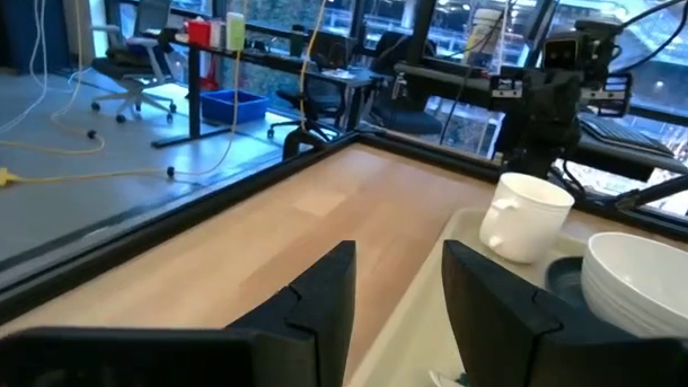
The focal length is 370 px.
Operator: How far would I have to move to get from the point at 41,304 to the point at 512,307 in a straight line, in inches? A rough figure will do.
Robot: 13 inches
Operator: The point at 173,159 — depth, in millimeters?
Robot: Estimated at 2534 millimeters.
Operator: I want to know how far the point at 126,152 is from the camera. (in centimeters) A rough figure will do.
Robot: Looks like 249 centimeters.
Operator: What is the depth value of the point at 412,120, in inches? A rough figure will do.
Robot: About 102 inches from the camera.
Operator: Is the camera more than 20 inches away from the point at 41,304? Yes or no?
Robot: No.
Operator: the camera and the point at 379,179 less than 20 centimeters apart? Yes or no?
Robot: No.
